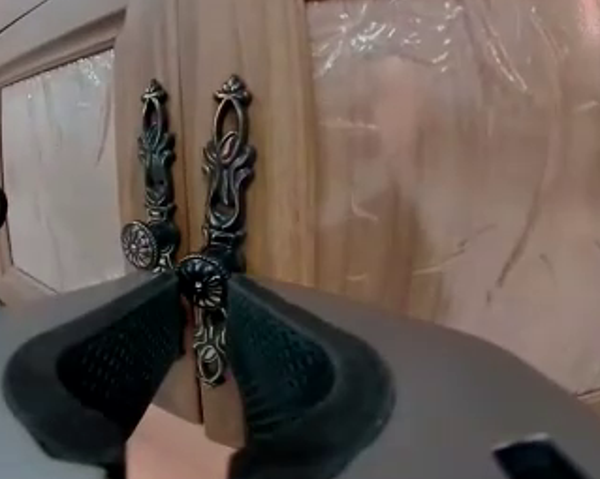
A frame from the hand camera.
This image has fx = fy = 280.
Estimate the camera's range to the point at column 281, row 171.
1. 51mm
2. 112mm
2. 112mm
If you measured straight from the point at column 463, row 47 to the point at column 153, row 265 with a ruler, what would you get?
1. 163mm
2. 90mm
1. 163mm
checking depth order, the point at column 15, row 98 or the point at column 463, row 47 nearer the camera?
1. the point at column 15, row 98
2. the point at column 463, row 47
2. the point at column 463, row 47
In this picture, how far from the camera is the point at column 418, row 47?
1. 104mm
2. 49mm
1. 104mm
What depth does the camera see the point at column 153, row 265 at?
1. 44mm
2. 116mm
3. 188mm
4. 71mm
2. 116mm
